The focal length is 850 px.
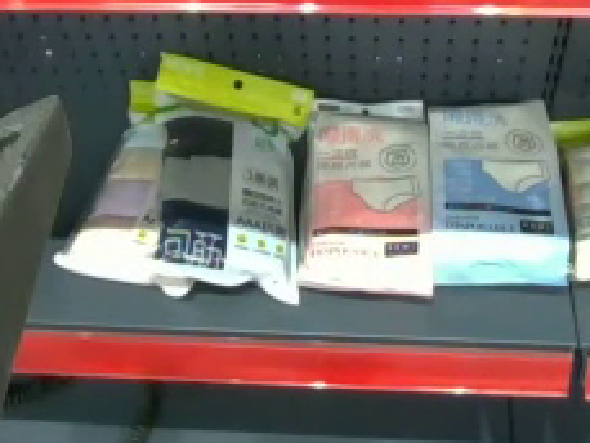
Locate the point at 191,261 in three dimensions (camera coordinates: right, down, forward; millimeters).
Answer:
(-89, 33, 736)

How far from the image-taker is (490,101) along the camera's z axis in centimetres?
86.2

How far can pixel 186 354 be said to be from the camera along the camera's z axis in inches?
29.83

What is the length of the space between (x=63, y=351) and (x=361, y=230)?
28.7 centimetres

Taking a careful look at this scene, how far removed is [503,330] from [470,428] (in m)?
0.42

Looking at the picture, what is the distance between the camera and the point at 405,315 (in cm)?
75.0

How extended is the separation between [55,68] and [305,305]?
0.36 metres

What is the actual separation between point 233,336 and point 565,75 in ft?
1.37

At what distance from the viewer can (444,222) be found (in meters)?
0.76

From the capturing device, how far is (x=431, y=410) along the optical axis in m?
1.13

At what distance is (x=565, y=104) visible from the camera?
2.834ft

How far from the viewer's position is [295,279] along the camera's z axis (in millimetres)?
773

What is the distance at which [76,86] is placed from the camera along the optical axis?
2.898 feet

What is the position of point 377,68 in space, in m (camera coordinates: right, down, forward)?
(0.082, -0.156, 0.843)

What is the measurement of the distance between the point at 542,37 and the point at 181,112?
0.36 metres

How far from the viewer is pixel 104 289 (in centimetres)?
77.6

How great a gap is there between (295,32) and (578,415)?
654mm

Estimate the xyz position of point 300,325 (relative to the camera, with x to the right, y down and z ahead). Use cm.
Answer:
(0.4, 8.9, 74.8)
